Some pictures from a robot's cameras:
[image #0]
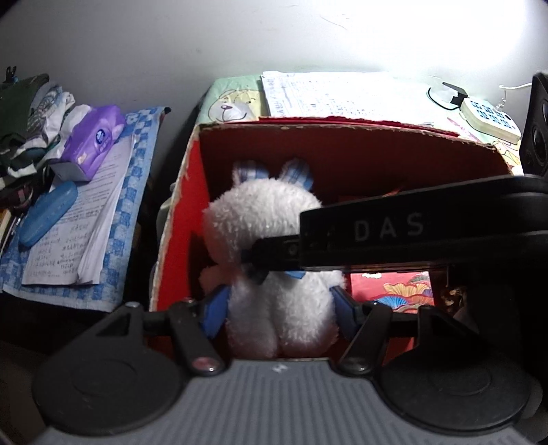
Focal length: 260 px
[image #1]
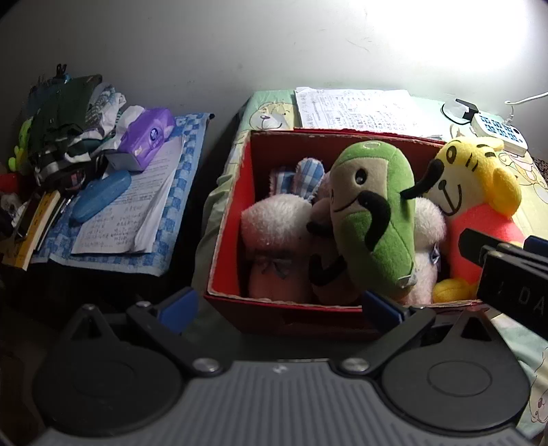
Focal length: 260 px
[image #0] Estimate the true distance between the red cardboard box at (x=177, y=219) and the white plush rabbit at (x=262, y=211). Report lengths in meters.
0.05
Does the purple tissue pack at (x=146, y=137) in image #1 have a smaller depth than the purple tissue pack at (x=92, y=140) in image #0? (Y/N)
N
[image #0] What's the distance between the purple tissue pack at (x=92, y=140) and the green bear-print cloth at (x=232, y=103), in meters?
0.26
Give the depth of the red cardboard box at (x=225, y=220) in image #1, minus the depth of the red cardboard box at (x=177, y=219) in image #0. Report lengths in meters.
0.06
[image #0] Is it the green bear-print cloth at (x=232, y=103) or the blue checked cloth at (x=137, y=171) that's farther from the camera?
green bear-print cloth
